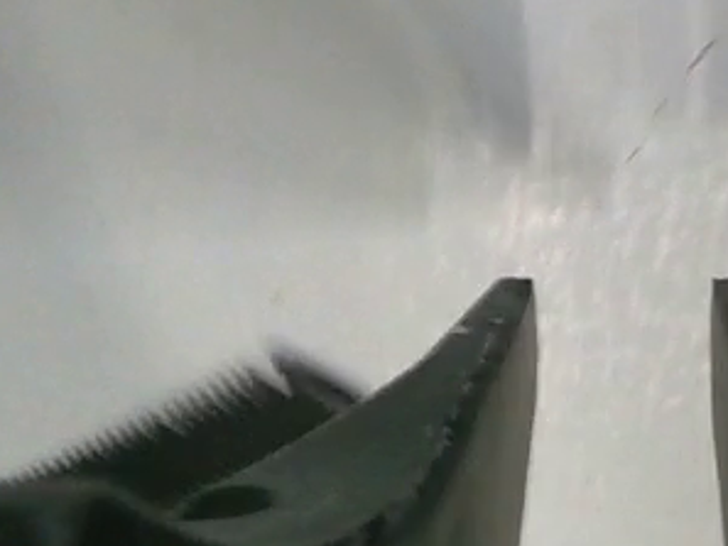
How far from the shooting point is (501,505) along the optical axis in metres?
0.130

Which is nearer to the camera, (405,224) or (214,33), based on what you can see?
(214,33)

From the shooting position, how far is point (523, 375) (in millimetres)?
155

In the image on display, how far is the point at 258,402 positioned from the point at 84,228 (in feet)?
0.163

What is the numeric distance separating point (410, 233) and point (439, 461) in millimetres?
80

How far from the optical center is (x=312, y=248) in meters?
0.171

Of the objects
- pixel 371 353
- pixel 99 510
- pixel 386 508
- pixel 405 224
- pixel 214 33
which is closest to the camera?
pixel 99 510

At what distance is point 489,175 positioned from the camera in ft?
0.511

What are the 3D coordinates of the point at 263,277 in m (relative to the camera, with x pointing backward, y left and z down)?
(-0.177, 0.015, 0.000)

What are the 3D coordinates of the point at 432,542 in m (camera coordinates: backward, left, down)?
(-0.087, -0.006, 0.021)

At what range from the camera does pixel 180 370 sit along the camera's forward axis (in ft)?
0.649

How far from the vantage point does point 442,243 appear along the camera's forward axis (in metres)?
0.168

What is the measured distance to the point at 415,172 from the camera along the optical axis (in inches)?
6.17

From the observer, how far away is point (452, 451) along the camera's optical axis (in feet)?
0.312

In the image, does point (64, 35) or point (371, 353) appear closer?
point (64, 35)

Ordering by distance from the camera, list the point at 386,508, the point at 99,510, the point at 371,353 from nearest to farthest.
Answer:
the point at 99,510 < the point at 386,508 < the point at 371,353

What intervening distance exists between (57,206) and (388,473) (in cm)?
9.8

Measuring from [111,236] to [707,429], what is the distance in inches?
4.57

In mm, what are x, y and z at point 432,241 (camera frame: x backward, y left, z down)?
(-168, -11, -5)

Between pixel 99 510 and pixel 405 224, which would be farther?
pixel 405 224

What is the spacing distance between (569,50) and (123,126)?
6.1 centimetres

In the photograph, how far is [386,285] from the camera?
0.580 ft
